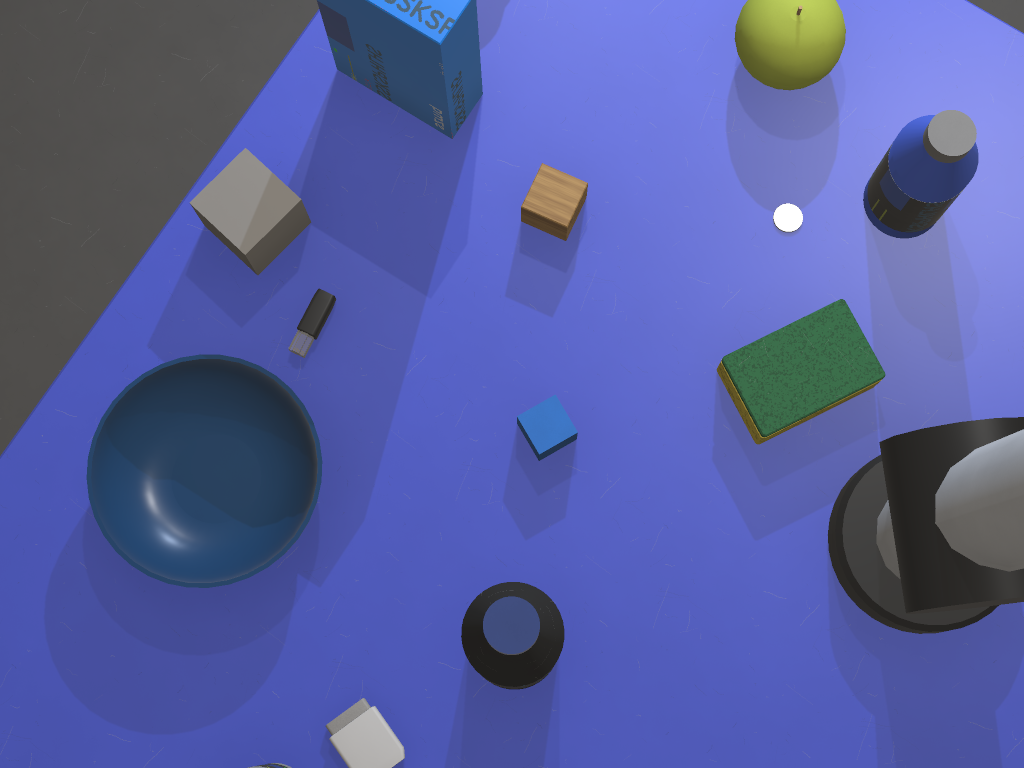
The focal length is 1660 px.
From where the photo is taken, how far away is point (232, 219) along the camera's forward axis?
43.24 inches

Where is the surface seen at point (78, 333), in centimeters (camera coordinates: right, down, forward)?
(-54.7, -6.4, 208.8)

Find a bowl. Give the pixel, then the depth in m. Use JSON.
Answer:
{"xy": [204, 471], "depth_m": 1.115}

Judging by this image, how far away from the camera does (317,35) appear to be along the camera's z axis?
1179mm

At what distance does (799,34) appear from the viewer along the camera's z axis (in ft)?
3.624

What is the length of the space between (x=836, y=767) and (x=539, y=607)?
27.1 cm

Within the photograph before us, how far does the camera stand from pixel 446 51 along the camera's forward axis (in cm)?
101.9

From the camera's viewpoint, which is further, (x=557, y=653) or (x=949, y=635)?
(x=949, y=635)

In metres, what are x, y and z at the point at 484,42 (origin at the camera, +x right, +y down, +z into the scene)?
(-0.020, -0.243, 1.177)

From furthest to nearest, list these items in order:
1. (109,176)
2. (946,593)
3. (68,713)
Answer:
(109,176)
(68,713)
(946,593)

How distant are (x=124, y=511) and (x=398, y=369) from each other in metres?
0.205

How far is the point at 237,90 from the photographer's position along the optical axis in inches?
84.63

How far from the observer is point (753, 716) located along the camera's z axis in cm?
108.4

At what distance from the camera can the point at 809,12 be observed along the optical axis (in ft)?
3.629

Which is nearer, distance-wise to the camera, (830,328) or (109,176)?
(830,328)

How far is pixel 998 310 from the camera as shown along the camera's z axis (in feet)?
3.727

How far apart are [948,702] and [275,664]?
0.443 m

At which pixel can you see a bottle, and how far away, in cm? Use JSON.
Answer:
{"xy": [922, 174], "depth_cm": 104.3}

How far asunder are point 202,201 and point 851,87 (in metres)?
0.459
